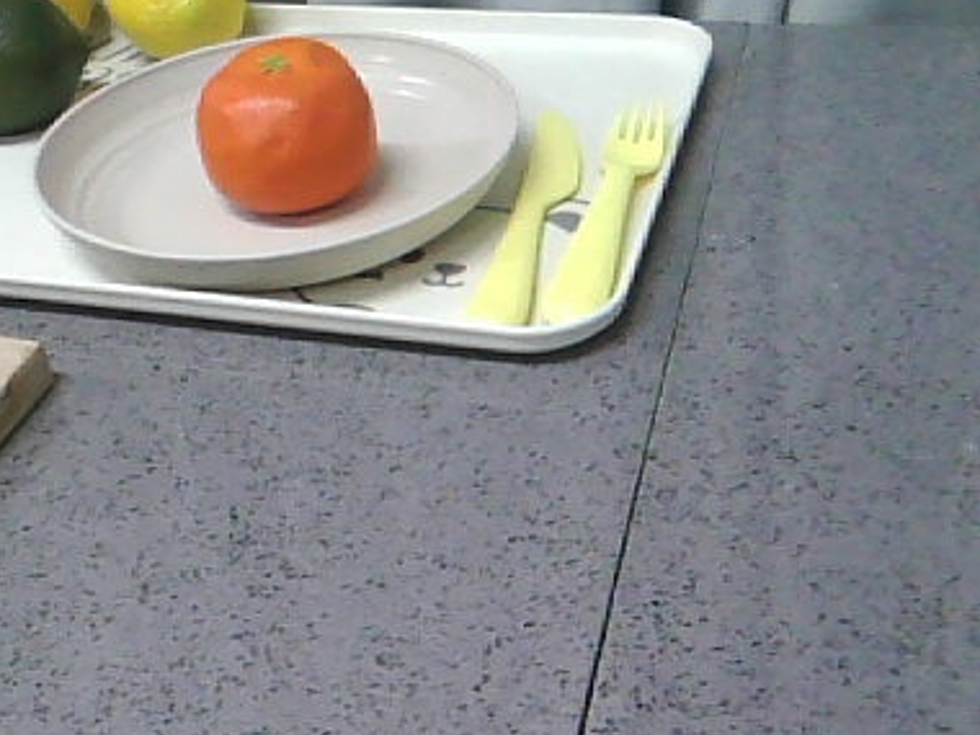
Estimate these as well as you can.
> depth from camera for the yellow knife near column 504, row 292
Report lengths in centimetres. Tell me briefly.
46.2 centimetres or so.
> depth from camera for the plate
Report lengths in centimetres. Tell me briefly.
55.4 centimetres or so.
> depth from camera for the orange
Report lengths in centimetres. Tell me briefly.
48.0 centimetres or so.
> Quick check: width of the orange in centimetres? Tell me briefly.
Looks like 6.7 centimetres.
